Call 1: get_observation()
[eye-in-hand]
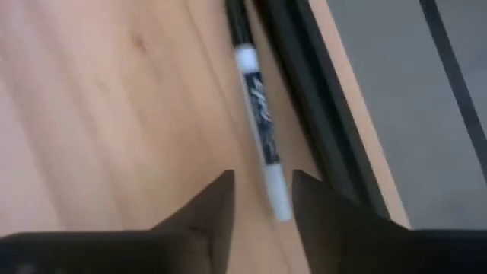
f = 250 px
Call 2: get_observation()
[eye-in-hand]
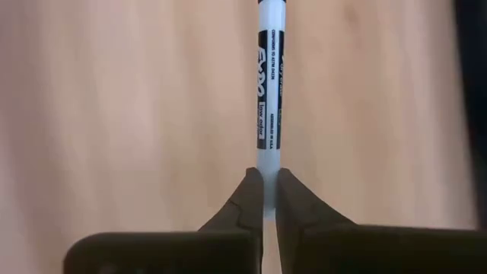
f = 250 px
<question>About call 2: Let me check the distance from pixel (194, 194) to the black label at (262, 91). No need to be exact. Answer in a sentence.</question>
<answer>The distance from pixel (194, 194) to the black label at (262, 91) is 8 cm.</answer>
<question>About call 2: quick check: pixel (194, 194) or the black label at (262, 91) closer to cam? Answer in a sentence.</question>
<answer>Weighing pixel (194, 194) against the black label at (262, 91) for camera distance, the nearer is the black label at (262, 91).</answer>
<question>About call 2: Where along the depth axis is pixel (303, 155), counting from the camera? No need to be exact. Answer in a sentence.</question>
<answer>As far as I can tell, pixel (303, 155) is 15 cm from the camera.</answer>
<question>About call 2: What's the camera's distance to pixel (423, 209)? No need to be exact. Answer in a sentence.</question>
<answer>The distance from the camera to pixel (423, 209) is 16 cm.</answer>
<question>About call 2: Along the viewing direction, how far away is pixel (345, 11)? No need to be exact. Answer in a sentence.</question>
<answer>The depth of pixel (345, 11) is 15 cm.</answer>
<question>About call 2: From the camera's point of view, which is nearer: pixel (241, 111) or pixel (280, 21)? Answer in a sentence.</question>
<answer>Depth-wise, of pixel (241, 111) and pixel (280, 21), the nearer is pixel (280, 21).</answer>
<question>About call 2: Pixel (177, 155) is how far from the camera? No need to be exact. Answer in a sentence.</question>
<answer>The z-distance from the camera to pixel (177, 155) is 15 cm.</answer>
